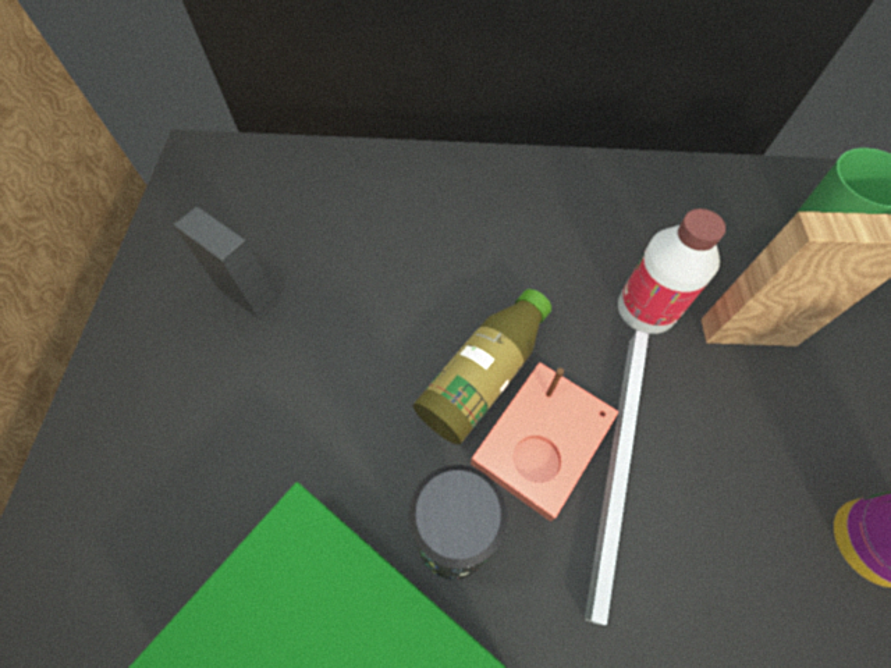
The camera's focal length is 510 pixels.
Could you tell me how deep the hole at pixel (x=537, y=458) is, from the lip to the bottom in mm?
9
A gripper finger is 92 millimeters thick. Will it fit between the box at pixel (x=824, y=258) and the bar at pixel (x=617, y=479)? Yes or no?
no
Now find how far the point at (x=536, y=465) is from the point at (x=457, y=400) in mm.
85
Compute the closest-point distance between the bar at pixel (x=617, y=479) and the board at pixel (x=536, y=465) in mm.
4
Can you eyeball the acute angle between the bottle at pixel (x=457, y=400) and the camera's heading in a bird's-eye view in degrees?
37
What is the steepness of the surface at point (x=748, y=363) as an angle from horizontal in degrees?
0
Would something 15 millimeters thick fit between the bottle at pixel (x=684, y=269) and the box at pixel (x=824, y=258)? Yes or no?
yes
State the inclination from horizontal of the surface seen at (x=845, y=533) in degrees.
89
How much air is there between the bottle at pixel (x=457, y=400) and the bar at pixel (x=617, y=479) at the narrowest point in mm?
77
